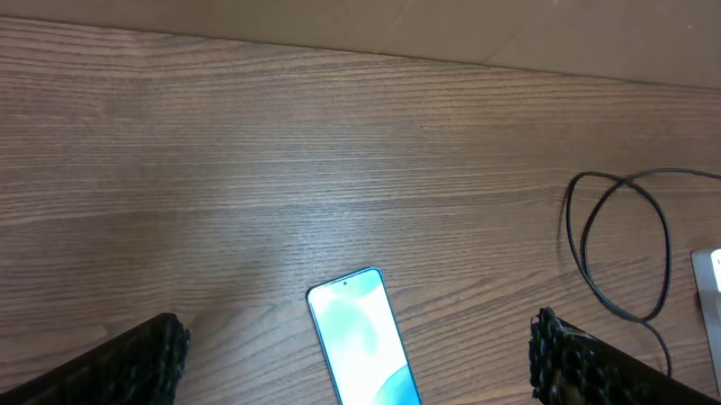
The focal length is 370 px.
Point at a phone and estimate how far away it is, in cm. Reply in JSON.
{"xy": [358, 335], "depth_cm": 34.6}
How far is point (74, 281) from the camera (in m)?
0.29
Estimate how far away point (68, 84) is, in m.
0.30
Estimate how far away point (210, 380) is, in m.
0.31
